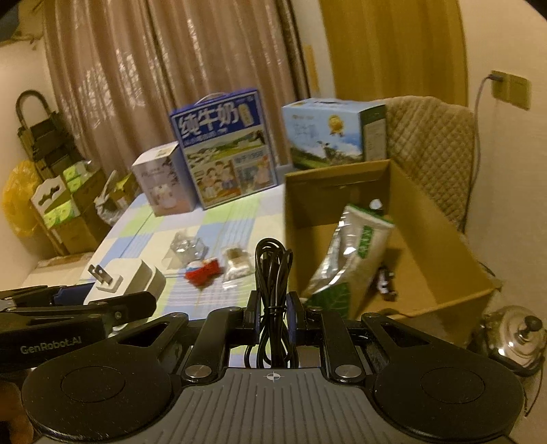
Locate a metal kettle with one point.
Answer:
[513,334]

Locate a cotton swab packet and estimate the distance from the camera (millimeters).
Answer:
(235, 262), 470 millimeters

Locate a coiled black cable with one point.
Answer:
(271, 272)

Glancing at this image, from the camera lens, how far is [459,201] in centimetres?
76.8

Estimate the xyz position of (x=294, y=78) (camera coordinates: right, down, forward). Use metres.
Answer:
(0.135, -0.945, 1.322)

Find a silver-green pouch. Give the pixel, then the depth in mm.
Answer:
(352, 252), 356 mm

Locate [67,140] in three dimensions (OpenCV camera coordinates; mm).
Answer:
(-1712, -803, 1530)

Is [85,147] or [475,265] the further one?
[85,147]

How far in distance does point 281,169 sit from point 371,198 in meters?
0.385

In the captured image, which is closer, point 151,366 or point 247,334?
point 151,366

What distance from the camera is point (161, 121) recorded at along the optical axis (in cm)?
153.2

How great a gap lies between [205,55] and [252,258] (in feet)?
4.721

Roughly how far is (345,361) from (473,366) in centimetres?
3.9

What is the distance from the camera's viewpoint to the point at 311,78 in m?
0.977

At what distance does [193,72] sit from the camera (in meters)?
1.345

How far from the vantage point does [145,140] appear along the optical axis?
159.1 cm

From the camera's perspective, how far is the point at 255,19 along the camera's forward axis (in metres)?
1.122

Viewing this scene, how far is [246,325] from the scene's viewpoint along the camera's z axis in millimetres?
94

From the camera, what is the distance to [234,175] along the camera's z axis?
67.2 cm

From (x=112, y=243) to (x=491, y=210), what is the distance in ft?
4.118

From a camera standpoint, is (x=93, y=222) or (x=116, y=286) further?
(x=93, y=222)

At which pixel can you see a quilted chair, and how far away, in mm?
(430, 150), 699 mm
